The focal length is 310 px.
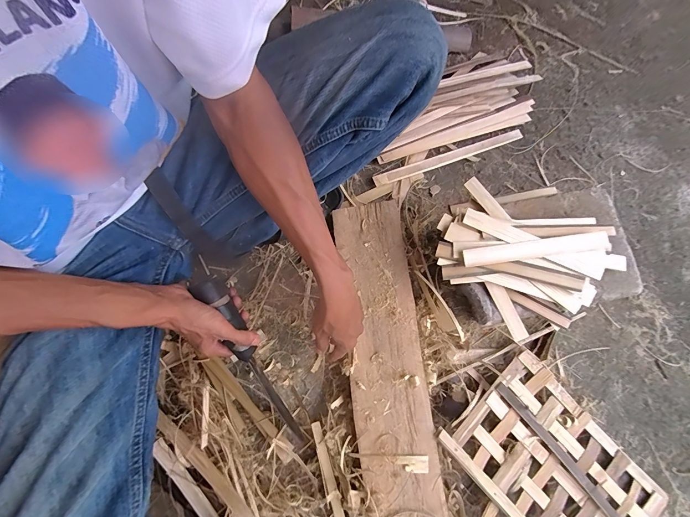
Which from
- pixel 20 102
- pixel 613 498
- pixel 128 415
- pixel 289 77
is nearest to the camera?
pixel 20 102

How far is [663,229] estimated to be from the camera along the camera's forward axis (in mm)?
644

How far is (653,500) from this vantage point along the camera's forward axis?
0.536 metres

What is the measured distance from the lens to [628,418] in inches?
22.52

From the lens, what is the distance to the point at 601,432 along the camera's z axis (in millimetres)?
555

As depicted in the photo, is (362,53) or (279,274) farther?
(279,274)

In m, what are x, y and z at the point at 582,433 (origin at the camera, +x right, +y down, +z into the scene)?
(0.424, 0.312, 0.561)

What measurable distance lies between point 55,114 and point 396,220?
0.480m

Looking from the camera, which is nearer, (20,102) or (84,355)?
(20,102)

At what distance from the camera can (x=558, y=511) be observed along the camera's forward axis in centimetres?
51.9

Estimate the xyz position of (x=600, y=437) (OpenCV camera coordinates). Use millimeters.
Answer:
(449, 315, 553)

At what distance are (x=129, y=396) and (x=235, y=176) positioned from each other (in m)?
0.291

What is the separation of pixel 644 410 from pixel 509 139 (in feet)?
1.909

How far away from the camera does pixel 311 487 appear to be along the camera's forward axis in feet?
1.746

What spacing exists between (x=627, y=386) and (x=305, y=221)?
675 millimetres

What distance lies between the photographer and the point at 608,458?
1.798 feet

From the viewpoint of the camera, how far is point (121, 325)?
349 mm

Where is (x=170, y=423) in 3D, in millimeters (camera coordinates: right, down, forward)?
(-269, 254, 486)

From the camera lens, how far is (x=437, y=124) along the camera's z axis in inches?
25.94

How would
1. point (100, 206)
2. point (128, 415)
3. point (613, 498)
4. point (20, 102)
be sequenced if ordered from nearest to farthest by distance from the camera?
point (20, 102) < point (100, 206) < point (128, 415) < point (613, 498)

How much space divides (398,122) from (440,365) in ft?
1.400

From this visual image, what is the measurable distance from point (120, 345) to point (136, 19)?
338 millimetres
